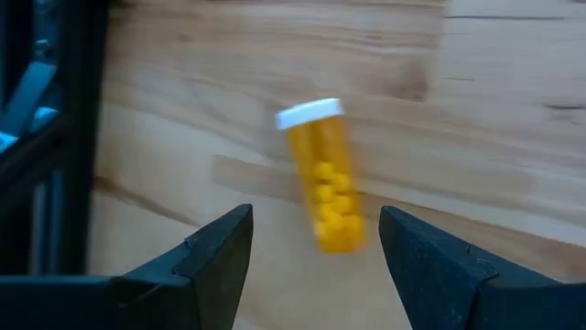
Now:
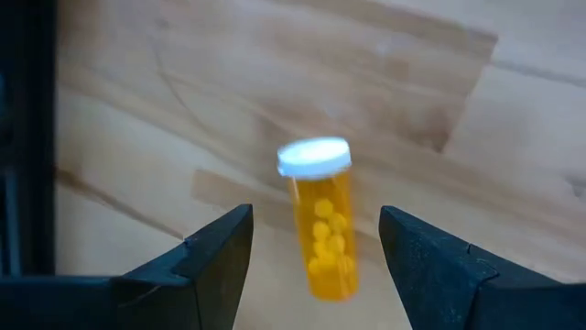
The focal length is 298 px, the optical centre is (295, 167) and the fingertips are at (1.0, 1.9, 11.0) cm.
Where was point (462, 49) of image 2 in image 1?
[422, 11]
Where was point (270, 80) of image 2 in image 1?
[271, 67]
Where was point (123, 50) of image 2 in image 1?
[154, 65]
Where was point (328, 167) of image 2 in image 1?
[320, 113]
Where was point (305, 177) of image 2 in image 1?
[301, 125]
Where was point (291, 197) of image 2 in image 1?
[295, 165]
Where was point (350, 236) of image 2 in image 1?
[353, 194]
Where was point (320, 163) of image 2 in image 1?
[312, 108]
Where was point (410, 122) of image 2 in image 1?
[390, 79]
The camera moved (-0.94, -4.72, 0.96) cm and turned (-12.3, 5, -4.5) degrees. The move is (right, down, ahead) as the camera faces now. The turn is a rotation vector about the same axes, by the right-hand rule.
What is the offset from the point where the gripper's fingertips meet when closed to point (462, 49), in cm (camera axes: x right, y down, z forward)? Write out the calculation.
Match in image 1: (422, 11)
Lens distortion: small
With the camera's turn undone = (422, 11) rotated by (12.3, -5, 4.5) degrees = (424, -63)
Shift in y = -63 - 49 = -112 px
Pixels from centre = -63 - 167 = -230 px
Depth = (focal length * move down - pixels from centre * move ahead) / shift = (298 * (-4.72) - (-230) * 0.96) / (-112) = (-1406.56 - (-220.8)) / (-112) = -1185.76 / (-112) = 10.6 cm
Right of the camera ≈ 6.1 cm
Down from the camera ≈ -4.2 cm
From the fingertips = (right, down, depth) - fingertips = (6.1, -4.2, 10.6) - (1.0, 1.9, 11.0) = (5.1, -6.1, -0.4) cm
Between the fingers? no
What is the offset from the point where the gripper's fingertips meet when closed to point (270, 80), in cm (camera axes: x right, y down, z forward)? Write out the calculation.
Match in image 1: (271, 67)
Lens distortion: small
With the camera's turn undone = (271, 67) rotated by (12.3, -5, 4.5) degrees = (252, -15)
Shift in y = -15 - 80 = -95 px
Pixels from centre = -15 - 167 = -182 px
Depth = (focal length * move down - pixels from centre * move ahead) / shift = (298 * (-4.72) - (-182) * 0.96) / (-95) = (-1406.56 - (-174.72)) / (-95) = -1231.84 / (-95) = 13.0 cm
Right of the camera = (x - centre x) * depth / focal length = (270 - 295) * 13.0 / 298 = -1.1 cm
Down from the camera = (y - centre y) * depth / focal length = (80 - 167) * 13.0 / 298 = -3.8 cm
From the fingertips = (right, down, depth) - fingertips = (-1.1, -3.8, 13.0) - (1.0, 1.9, 11.0) = (-2.1, -5.7, 2.0) cm
Between the fingers? no
